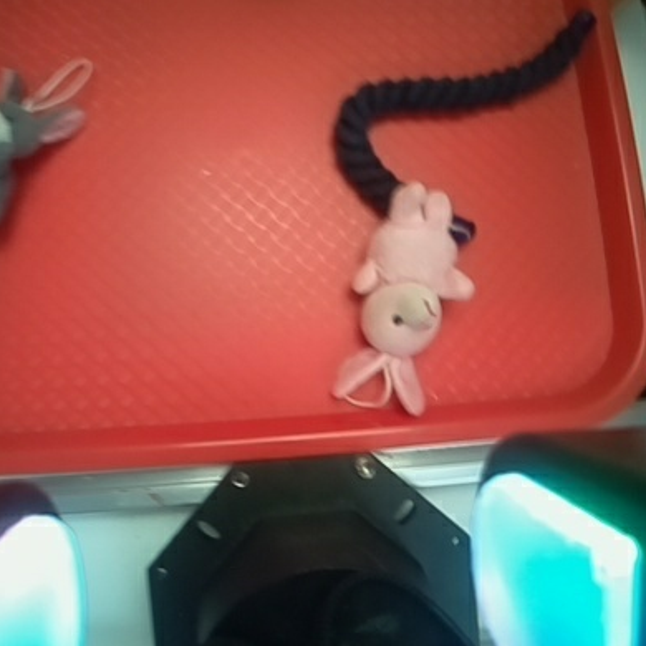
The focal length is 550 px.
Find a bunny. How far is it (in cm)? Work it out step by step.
Position in the image: (406, 274)
Endpoints: (353, 280), (442, 317)
Size in the image = sqrt((442 - 353)^2 + (317 - 280)^2) = 96 px
Real size ≈ 4.5 cm
Depth = focal length * real size / size in the image = 550 * 4.5 / 96 = 25.8 cm
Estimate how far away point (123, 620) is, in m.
0.27
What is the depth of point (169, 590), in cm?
25.4
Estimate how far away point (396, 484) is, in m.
0.26
